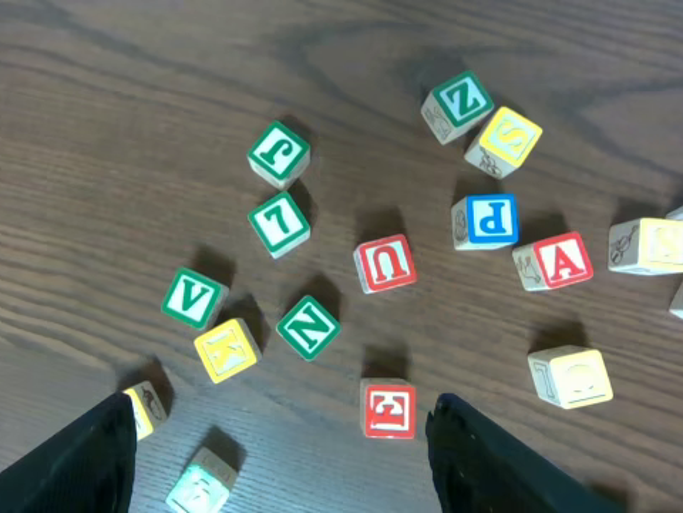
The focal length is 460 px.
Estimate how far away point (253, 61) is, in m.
0.334
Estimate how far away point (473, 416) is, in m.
0.080
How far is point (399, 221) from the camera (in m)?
0.314
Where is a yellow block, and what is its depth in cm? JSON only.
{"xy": [225, 346], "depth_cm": 28.2}
